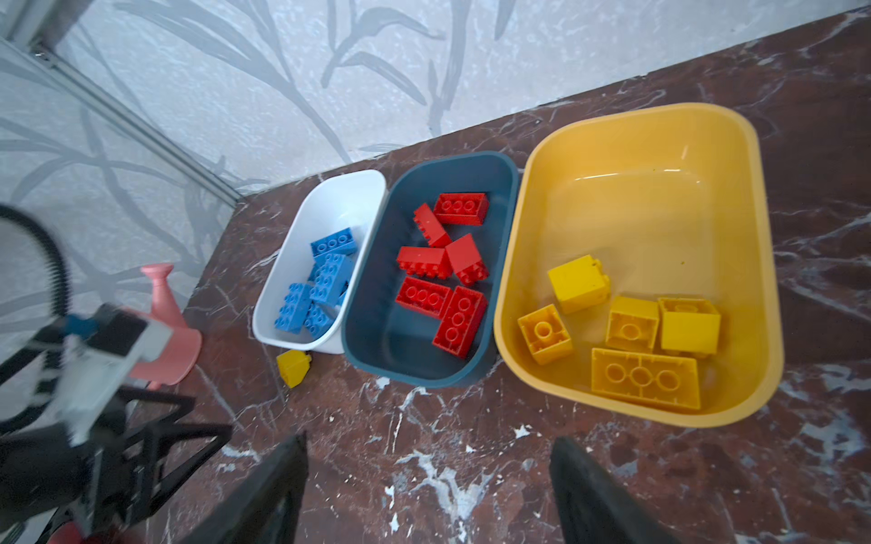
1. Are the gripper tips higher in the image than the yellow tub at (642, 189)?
No
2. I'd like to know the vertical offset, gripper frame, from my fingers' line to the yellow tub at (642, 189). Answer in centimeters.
Up: 2.2 centimetres
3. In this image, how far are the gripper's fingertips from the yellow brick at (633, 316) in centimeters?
21.8 centimetres
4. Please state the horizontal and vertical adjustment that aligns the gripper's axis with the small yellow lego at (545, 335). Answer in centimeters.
Right: 10.2 centimetres, down: 7.4 centimetres
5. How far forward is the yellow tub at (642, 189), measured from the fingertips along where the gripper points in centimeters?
24.9 centimetres
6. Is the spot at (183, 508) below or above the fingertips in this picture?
Below
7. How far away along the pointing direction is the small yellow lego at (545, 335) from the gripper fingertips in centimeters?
15.2 centimetres
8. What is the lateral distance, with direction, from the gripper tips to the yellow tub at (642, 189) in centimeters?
Right: 21.6 centimetres
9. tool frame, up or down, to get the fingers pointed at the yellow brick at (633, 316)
Down
